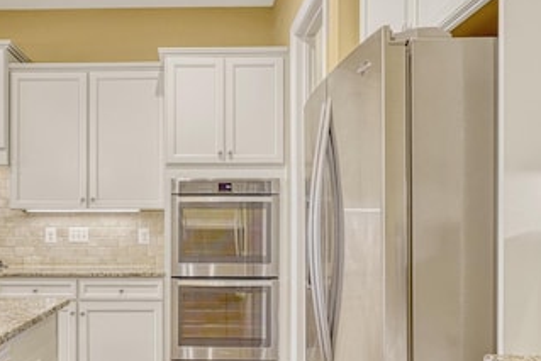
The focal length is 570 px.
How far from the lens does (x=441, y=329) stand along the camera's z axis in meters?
1.57

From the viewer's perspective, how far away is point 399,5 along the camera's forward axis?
7.37 ft

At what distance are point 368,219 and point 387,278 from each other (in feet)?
0.60

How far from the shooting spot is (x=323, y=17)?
3266 millimetres

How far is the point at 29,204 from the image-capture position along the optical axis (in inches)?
157

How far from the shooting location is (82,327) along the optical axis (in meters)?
3.74

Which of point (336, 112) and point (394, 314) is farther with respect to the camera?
point (336, 112)

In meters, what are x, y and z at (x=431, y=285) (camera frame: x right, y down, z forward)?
(0.42, 0.28, 1.57)

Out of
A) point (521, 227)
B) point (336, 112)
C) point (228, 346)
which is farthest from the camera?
point (228, 346)

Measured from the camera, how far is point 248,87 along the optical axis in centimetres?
405

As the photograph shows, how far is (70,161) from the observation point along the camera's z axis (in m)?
4.05

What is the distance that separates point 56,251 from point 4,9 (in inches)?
77.9

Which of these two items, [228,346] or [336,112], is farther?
[228,346]

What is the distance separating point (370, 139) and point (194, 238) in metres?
2.37

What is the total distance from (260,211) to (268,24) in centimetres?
162

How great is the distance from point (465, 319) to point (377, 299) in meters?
0.23

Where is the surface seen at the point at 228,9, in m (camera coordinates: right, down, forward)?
(-0.36, -1.34, 4.68)

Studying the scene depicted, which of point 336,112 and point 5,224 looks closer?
point 336,112

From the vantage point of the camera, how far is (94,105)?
4120 millimetres

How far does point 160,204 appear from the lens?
13.5 ft

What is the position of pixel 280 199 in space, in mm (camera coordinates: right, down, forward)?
(58, 133, 3951)

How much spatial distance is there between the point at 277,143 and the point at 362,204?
7.74 feet

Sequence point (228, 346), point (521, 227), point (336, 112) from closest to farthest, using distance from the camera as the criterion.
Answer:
point (521, 227), point (336, 112), point (228, 346)
